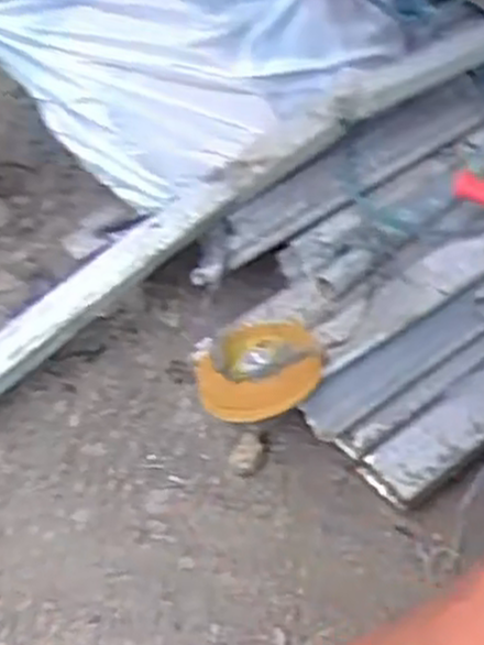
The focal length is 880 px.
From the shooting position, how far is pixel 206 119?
2.740 ft

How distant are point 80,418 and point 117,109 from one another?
0.295 m

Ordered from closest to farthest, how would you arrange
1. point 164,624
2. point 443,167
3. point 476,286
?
point 164,624, point 476,286, point 443,167

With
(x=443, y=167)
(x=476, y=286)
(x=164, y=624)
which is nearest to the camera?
(x=164, y=624)

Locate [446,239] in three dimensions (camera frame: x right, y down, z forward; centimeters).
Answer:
(19.6, -8.0, 83.5)

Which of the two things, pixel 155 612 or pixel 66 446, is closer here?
pixel 155 612

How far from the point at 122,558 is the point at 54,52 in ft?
1.486

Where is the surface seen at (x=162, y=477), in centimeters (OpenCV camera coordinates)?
(-7.1, 13.7, 79.1)

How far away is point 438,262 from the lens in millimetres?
821

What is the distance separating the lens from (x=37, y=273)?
977 mm

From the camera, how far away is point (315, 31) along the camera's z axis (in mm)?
849

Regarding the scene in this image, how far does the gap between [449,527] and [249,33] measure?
485 mm

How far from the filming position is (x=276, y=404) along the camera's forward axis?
70.4 centimetres

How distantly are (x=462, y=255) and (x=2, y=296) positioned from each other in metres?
0.477

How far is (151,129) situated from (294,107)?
0.471 feet

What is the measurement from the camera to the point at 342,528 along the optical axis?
73.8cm

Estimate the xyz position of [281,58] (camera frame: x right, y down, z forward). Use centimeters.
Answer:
(3.8, -25.8, 84.4)

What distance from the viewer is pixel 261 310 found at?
814 mm

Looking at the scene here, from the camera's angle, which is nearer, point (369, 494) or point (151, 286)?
point (369, 494)

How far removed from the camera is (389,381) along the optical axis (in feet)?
2.439

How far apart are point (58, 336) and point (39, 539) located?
18.6cm

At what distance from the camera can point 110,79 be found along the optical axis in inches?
31.83

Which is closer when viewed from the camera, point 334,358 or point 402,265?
point 334,358
